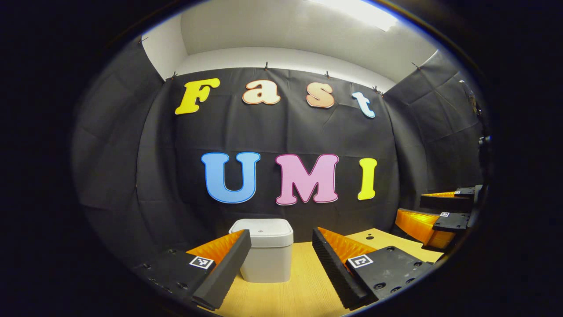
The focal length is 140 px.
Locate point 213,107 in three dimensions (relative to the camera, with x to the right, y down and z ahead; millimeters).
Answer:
(-427, -400, 752)

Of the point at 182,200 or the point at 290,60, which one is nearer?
the point at 182,200

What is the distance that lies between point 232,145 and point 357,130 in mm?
783

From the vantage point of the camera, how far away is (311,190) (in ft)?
2.489

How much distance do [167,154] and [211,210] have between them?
1.581ft

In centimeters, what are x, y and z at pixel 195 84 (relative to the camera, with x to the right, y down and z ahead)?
(-65.4, -67.8, 75.7)

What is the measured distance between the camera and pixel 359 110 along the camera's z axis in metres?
0.836

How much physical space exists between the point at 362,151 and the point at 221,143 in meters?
0.850

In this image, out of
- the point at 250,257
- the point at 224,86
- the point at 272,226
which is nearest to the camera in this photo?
the point at 250,257

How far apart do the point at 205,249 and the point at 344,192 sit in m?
0.817

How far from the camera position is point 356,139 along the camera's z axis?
792 mm

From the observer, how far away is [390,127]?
2.763 feet

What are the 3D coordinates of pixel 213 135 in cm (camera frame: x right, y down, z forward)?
(-39.2, -17.7, 73.0)

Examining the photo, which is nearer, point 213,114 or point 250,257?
point 250,257

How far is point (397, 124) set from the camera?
0.787 metres

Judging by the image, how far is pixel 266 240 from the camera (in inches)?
13.74

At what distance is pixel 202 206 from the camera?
2.292 feet

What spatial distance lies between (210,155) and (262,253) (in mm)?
617

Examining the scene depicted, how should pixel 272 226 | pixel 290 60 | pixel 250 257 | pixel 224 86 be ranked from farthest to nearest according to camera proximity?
1. pixel 290 60
2. pixel 224 86
3. pixel 272 226
4. pixel 250 257

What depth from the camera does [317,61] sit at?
99.1 cm

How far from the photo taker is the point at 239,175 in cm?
73.1

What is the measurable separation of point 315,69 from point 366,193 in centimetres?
118.3
